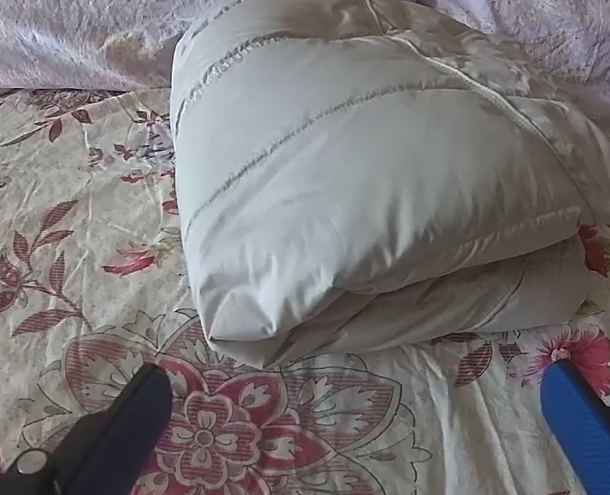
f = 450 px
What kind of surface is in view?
It is a cloth-covered surface with a floral pattern, probably a bed.
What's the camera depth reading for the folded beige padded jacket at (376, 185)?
Measured from the camera, the folded beige padded jacket at (376, 185) is 19.0 centimetres away.
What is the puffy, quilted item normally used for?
It is normally used for keeping a person warm.
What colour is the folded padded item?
Off-white
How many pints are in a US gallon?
8 pints
